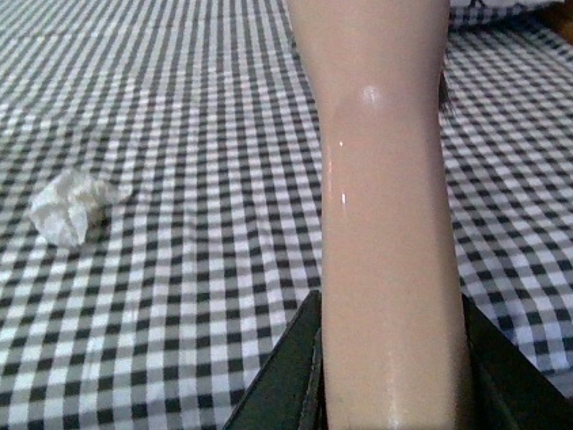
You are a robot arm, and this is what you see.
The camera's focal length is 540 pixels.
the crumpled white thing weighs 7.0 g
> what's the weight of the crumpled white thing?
7.0 g
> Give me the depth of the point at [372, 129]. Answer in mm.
The range from the camera to the point at [372, 129] is 93 mm.
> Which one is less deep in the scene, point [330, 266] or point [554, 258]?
Weighing point [330, 266] against point [554, 258] for camera distance, the nearer is point [330, 266].
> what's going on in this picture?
a long, smooth beige object sticks up in front of the camera over dark gripper parts, with a checkered cloth surface behind it and a crumpled white wad lying on the left.
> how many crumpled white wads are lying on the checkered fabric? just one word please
one
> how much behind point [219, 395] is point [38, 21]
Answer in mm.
With point [219, 395] set to zero depth, point [38, 21] sits at 608 mm.
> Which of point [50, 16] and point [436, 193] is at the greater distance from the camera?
Of point [50, 16] and point [436, 193], the one sitting further away is point [50, 16].
